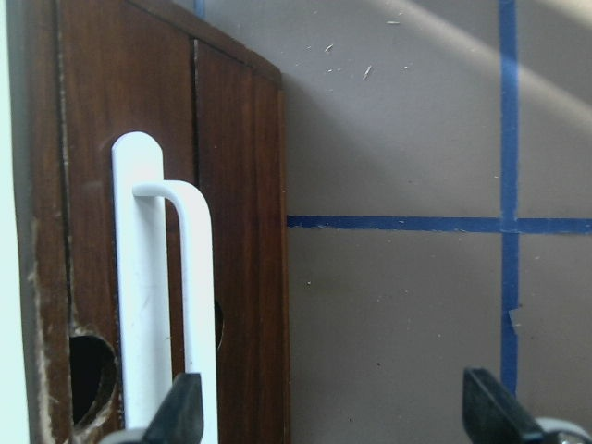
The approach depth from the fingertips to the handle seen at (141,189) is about 1.1 inches.
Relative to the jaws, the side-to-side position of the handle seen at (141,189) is 3.1 inches to the left.
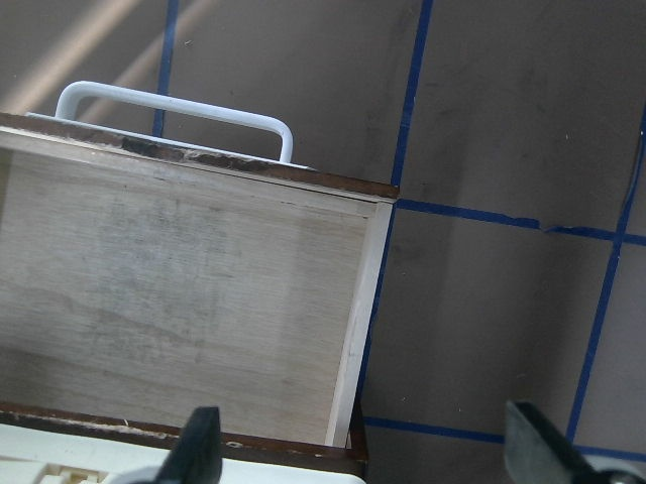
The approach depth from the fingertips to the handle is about 7.0 inches.
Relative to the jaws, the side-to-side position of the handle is 7.2 inches to the left.
